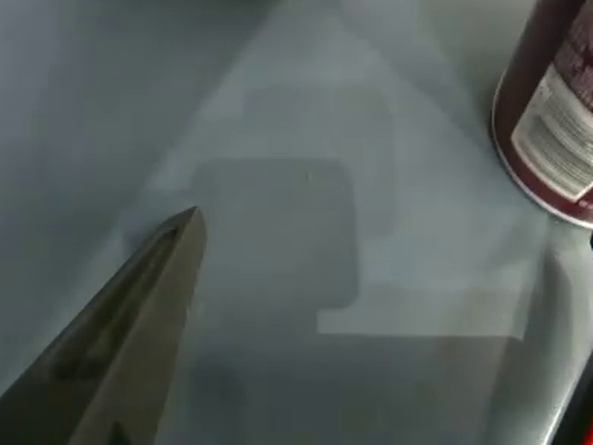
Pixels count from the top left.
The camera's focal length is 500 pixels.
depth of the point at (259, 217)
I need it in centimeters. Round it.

Approx. 15 centimeters

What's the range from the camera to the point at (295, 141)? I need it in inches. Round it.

Approx. 6 inches

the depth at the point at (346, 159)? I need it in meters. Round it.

Approx. 0.15 meters

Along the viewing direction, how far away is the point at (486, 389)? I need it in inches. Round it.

Approx. 5 inches

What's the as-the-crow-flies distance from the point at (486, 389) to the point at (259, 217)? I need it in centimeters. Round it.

Approx. 8 centimeters

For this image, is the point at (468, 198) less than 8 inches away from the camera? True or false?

True

